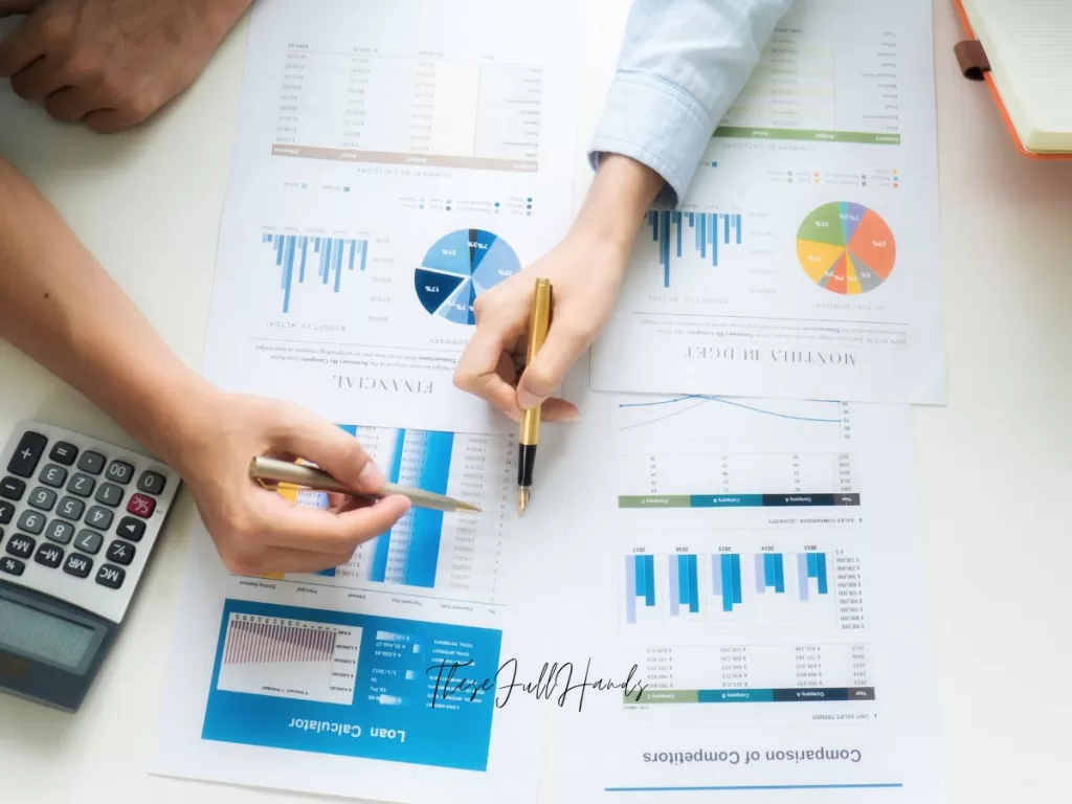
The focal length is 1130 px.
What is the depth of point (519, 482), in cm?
64.8
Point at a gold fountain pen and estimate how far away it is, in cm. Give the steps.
Position in the image: (533, 414)
Opposite edges: (520, 515), (543, 278)
Span in the image = √((543 - 520)² + (515 - 278)²) = 238 px
Actual span ≈ 13.3 cm
Depth = focal length · actual span / span in the image = 1130 · 13.3 / 238 = 63.1 cm
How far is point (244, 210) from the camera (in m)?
0.70
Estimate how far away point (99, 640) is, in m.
0.63
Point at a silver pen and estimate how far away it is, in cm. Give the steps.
Position in the image: (331, 484)
Opposite edges: (250, 466), (479, 509)
Span in the image = √((479 - 250)² + (509 - 466)²) = 233 px
Actual span ≈ 12.5 cm
Depth = focal length · actual span / span in the image = 1130 · 12.5 / 233 = 60.6 cm
